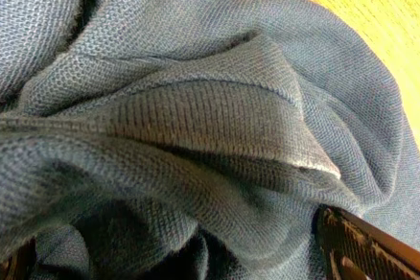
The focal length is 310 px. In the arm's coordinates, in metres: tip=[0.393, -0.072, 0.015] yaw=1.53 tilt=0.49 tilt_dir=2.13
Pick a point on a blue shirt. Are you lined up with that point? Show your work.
Blue shirt: at (155, 107)
Spot straight below the gripper: (143, 181)
Gap right in the image ≈ -0.009 m, ignoring height (the point only appears right of the landing spot because of the viewpoint)
Gap up in the image ≈ 0.037 m
Image right, in the arm's axes = (cos(yaw), sin(yaw)) = (cos(1.53), sin(1.53)) = (0.041, 0.999)
Image up, in the arm's axes = (-sin(yaw), cos(yaw)) = (-0.999, 0.041)
Move = gap right × image right + gap up × image up = -0.009 × (0.041, 0.999) + 0.037 × (-0.999, 0.041) = (-0.037, -0.007) m
Goal = tip + move = (0.393, -0.072) + (-0.037, -0.007) = (0.356, -0.079) m
Length of the move = √((-0.037)² + (-0.007)²) = 0.038 m
Lined up (within 0.02 m)? 0.038 ≥ 0.02, so no
